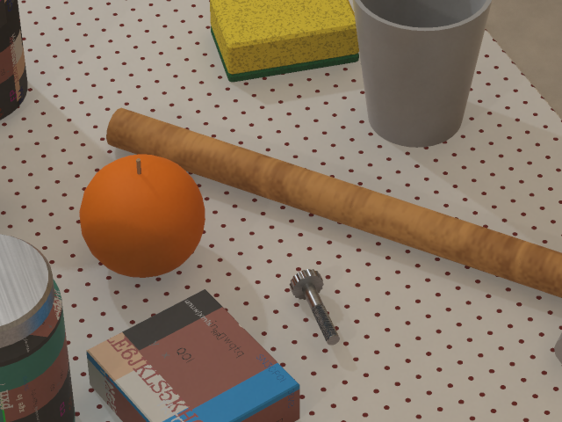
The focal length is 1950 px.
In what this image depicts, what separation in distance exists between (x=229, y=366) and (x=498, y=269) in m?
0.18

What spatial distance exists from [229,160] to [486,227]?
0.529 feet

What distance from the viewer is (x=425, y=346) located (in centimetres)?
111.0

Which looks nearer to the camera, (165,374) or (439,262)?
(165,374)

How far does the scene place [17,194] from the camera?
120.4 cm

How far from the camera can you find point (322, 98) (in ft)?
4.16

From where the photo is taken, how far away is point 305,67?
128.7 cm

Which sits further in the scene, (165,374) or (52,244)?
(52,244)

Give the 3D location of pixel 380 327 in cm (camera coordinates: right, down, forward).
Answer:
(5.7, 6.7, 112.1)

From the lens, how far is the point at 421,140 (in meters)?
1.23

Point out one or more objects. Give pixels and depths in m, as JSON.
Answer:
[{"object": "box", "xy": [191, 369], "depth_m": 1.058}]

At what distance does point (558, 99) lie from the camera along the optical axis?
227.5cm

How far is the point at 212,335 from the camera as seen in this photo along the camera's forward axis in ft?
3.53

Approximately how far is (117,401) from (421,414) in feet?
0.55

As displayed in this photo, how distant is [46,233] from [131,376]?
158 mm

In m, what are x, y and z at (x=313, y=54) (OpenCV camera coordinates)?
(0.021, -0.103, 1.281)

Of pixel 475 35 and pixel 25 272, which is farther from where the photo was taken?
pixel 475 35

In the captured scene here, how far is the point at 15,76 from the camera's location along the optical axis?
1.24m
